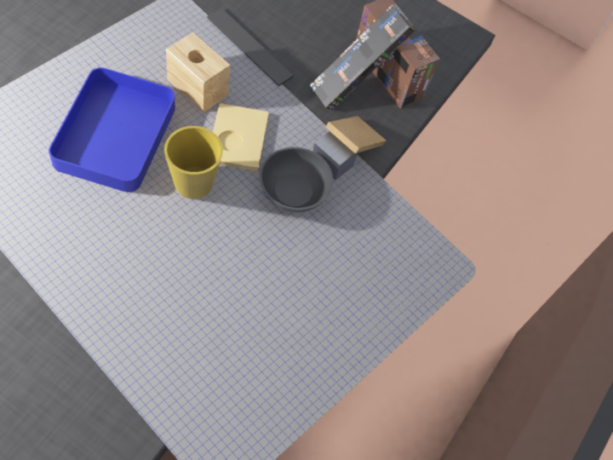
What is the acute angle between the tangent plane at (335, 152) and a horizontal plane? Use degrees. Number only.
1
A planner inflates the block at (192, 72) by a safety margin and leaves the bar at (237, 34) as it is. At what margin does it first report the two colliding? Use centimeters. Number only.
6
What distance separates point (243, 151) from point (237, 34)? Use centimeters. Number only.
20
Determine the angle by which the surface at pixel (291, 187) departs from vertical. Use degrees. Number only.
90
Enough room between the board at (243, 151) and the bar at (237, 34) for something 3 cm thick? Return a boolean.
true
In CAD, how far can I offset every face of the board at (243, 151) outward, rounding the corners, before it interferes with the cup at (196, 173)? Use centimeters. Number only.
1
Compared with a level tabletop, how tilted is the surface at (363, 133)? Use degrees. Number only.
35
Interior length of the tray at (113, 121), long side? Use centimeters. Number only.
15
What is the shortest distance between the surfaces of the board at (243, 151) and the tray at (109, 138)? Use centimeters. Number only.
6
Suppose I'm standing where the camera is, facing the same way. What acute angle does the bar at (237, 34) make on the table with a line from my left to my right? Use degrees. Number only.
47
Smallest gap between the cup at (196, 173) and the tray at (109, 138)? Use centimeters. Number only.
3
